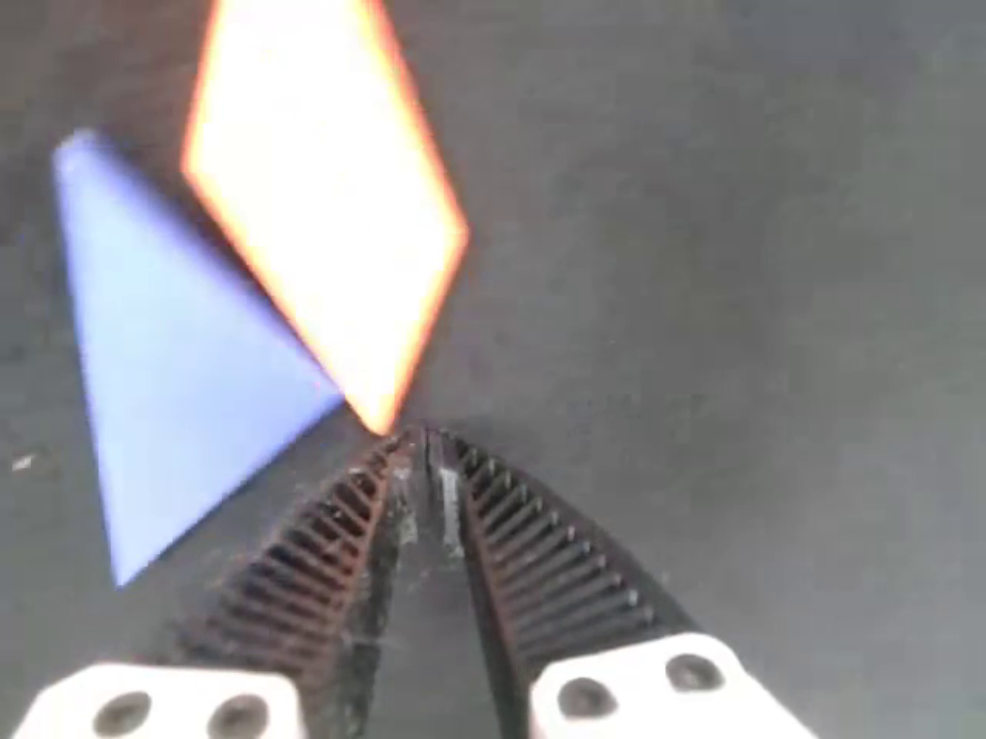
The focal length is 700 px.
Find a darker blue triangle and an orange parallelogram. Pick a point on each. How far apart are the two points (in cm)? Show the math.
Darker blue triangle: at (204, 385), depth ≈ 10.8 cm
Orange parallelogram: at (313, 162), depth ≈ 10.2 cm
Difference across the image ≈ 3.7 cm
Depth difference = 10.8 - 10.2 = 0.6 cm
Total distance = sqrt(difference across the image^2 + depth difference^2) = sqrt(3.7^2 + 0.6^2) = 3.7 cm
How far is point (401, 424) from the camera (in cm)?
12.6
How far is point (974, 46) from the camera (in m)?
0.132
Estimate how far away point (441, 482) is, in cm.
11.7
